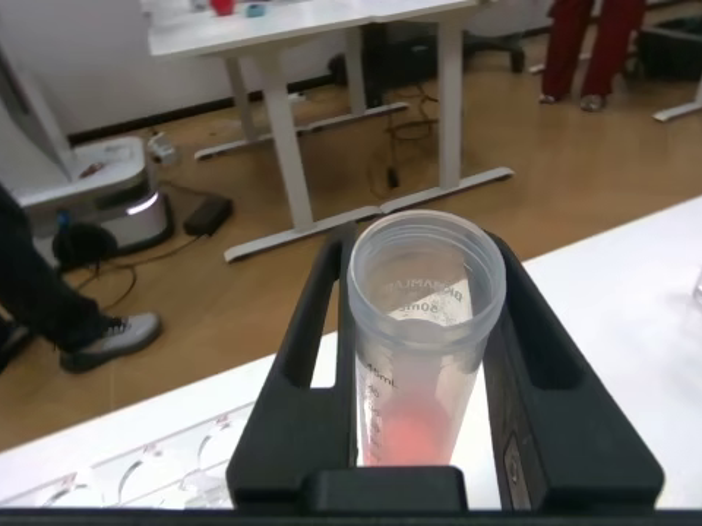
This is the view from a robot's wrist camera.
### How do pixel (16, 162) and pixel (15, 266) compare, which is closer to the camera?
Pixel (15, 266), by the look of it.

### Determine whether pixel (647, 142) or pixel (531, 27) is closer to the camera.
It looks like pixel (647, 142) is nearer.

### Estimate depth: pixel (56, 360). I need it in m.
About 1.40 meters from the camera.

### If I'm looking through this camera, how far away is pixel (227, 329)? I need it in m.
Roughly 1.41 meters.

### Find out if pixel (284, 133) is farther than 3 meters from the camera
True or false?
False

